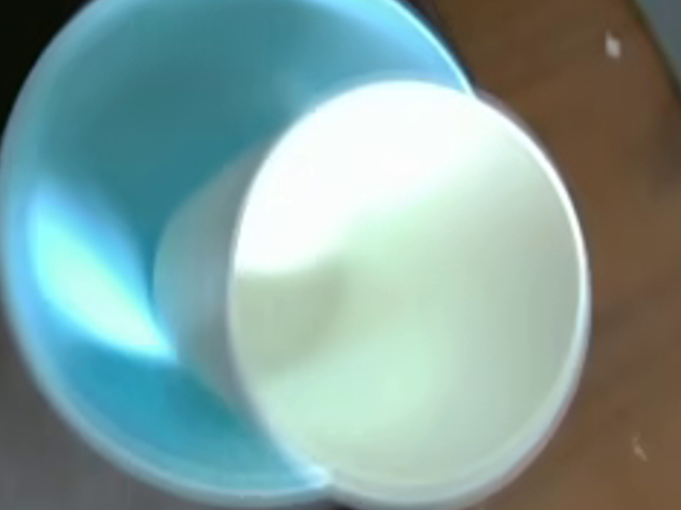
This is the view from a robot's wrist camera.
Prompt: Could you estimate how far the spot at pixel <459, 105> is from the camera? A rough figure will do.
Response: about 18 centimetres

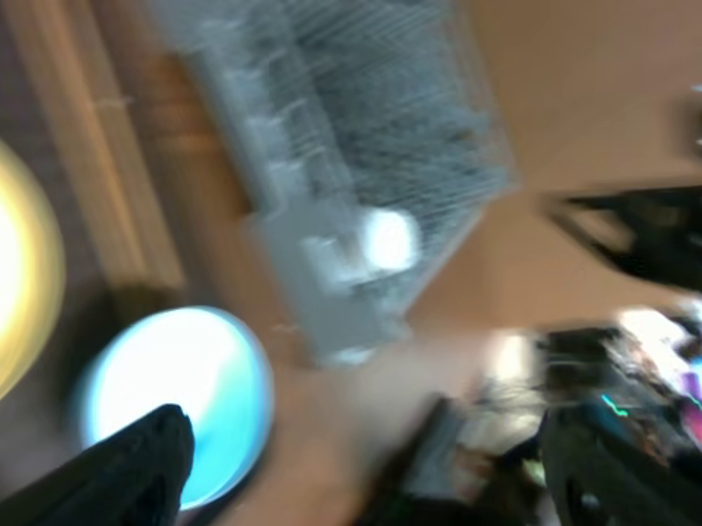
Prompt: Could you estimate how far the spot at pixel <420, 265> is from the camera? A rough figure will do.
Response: about 60 centimetres

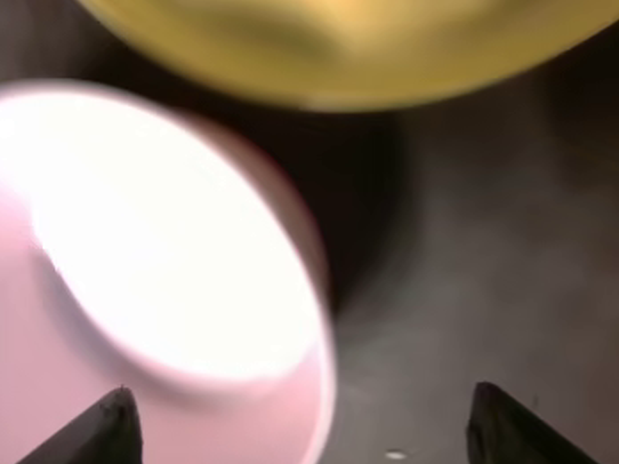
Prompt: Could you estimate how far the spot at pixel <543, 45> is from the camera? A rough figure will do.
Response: about 12 centimetres

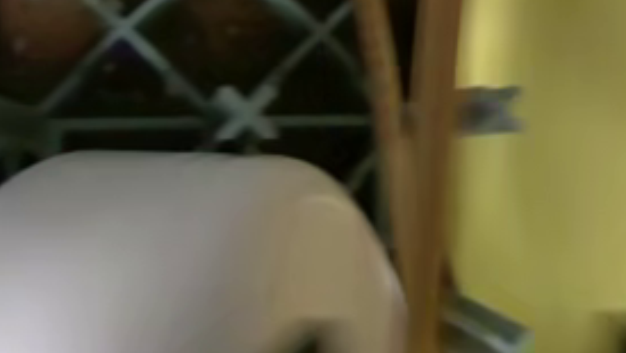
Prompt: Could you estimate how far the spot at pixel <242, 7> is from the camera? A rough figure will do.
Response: about 23 centimetres

